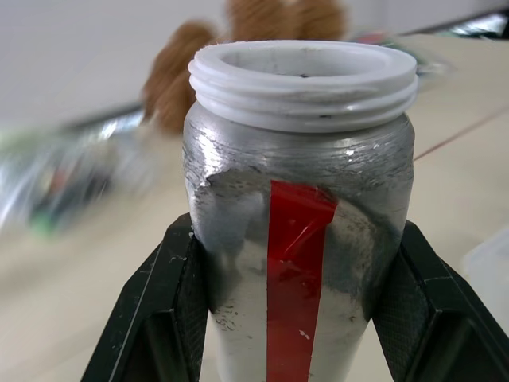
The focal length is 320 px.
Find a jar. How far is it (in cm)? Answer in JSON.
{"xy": [298, 230], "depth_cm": 5.9}
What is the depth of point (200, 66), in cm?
6.0
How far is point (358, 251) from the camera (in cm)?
6.1
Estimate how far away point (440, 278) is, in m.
0.06
